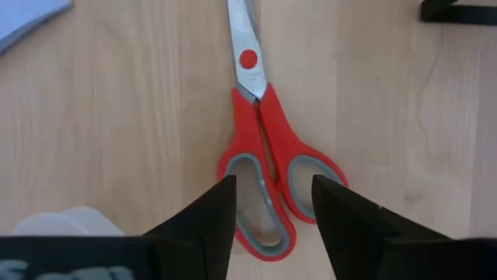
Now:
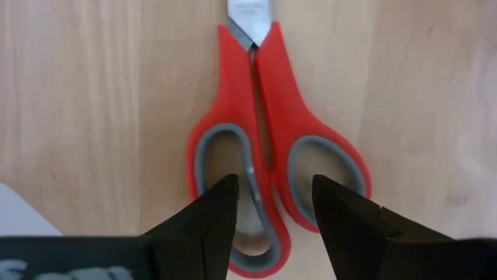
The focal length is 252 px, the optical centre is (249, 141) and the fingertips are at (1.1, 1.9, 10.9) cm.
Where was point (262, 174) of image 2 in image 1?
[270, 185]
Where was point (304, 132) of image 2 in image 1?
[296, 153]
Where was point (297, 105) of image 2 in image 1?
[290, 136]
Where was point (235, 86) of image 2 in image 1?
[246, 127]
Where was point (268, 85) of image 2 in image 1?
[269, 125]
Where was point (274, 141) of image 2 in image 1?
[277, 162]
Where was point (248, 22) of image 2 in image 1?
[252, 85]
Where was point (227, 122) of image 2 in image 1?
[243, 152]
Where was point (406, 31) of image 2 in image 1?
[359, 81]
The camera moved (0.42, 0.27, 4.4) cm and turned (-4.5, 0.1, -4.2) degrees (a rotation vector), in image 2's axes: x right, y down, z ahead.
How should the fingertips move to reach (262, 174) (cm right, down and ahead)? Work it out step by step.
Match in image 1: (270, 185)
Lens distortion: small
Corrected for the turn = (270, 185) rotated by (4.5, -0.1, 4.2) degrees = (267, 166)
Disparity in y = 166 - 174 = -8 px, too small to triangulate
Depth ≈ 9.9 cm
Right of the camera = (x - centre x) × depth / focal length = (262 - 249) × 9.9 / 252 = 0.5 cm
Down from the camera = (y - centre y) × depth / focal length = (174 - 141) × 9.9 / 252 = 1.3 cm
From the fingertips = (right, down, depth) - fingertips = (0.5, 1.3, 9.9) - (1.1, 1.9, 10.9) = (-0.6, -0.6, -1.0) cm
Would closing now pinch that exact spot? yes
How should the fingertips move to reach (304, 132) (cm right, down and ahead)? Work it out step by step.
Match in image 1: (296, 153)
Lens distortion: small
Corrected for the turn = (296, 153) rotated by (4.5, -0.1, 4.2) degrees = (295, 137)
Disparity in x = 295 - 304 = -9 px, too small to triangulate
Depth ≈ 9.8 cm
Right of the camera = (x - centre x) × depth / focal length = (304 - 249) × 9.8 / 252 = 2.1 cm
Down from the camera = (y - centre y) × depth / focal length = (132 - 141) × 9.8 / 252 = -0.4 cm
From the fingertips = (right, down, depth) - fingertips = (2.1, -0.4, 9.8) - (1.1, 1.9, 10.9) = (1.0, -2.3, -1.1) cm
Would closing now pinch that exact spot? no
